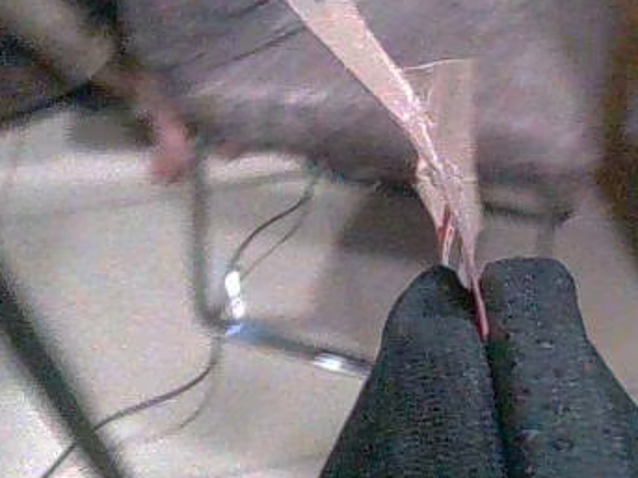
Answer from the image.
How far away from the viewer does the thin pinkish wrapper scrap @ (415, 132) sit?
~4.0 inches
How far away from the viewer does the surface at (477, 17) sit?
~32.7 inches
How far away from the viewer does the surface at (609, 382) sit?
~2.8 inches
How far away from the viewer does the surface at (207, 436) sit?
~37.7 inches
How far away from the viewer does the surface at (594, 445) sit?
~2.4 inches
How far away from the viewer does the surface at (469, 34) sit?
~31.8 inches
